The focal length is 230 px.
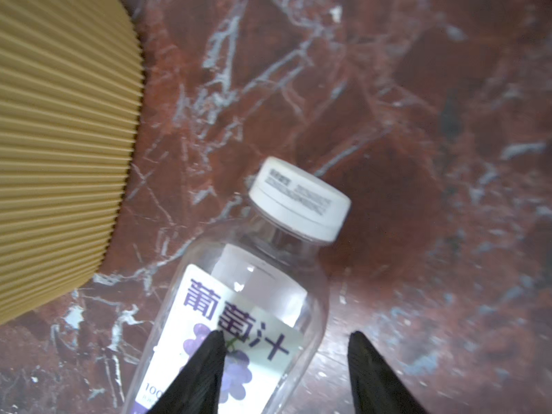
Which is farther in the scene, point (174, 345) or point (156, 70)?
point (156, 70)

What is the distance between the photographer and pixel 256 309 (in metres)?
0.085

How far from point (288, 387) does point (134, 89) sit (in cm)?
16.2

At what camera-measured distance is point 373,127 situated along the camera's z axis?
4.35 inches

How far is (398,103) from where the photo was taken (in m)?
0.107

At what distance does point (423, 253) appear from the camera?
0.109 m

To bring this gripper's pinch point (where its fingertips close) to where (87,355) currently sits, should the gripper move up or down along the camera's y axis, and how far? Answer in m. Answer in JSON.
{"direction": "down", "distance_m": 0.052}

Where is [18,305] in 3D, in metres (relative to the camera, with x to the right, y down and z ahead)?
(-0.138, 0.049, 0.128)

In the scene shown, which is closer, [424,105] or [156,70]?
[424,105]

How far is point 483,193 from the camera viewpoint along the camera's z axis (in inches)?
3.95

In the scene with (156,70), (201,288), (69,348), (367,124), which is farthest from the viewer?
(69,348)

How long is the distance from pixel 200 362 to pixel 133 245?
0.108 metres

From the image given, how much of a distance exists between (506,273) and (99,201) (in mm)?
212

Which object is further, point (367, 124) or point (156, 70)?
point (156, 70)

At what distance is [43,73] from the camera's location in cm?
9.8

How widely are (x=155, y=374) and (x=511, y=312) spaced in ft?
0.520

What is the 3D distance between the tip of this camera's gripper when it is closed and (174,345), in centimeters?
4.3

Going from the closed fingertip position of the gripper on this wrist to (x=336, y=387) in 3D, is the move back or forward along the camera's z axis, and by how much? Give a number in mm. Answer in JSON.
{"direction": "forward", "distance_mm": 33}

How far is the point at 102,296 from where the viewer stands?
16.6 centimetres

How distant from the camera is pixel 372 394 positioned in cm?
6.8

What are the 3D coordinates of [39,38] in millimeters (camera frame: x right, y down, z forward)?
(-93, -62, 95)

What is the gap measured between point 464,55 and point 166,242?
17.7cm

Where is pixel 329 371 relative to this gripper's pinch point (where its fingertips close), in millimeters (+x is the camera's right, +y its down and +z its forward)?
(28, 34, 33)

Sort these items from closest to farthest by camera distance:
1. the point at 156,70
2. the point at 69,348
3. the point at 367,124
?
the point at 367,124
the point at 156,70
the point at 69,348

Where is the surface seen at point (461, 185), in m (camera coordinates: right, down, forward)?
(0.084, -0.009, 0.102)

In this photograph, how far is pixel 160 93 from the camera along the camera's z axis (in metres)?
0.141

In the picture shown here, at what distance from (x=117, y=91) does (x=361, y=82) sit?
127 mm
